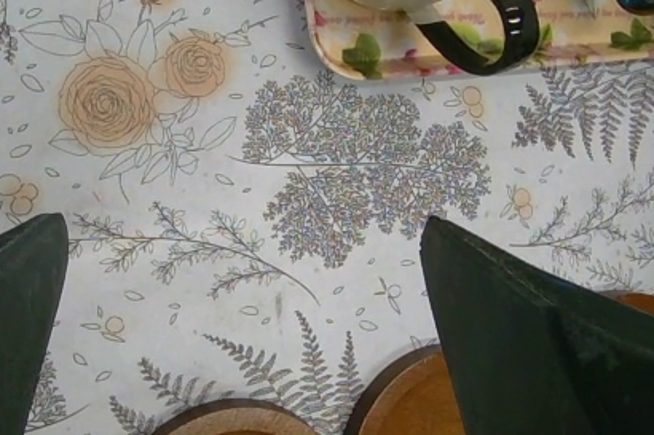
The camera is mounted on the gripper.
the rectangular floral tray near column 587, row 31 is the destination; in depth from the camera, the shiny black curved handle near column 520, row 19 goes farther
Horizontal direction the shiny black curved handle must be moved in the image to align with the gripper: left.
In the image, the sideways direction away from the rectangular floral tray near column 587, row 31 for the gripper is left.
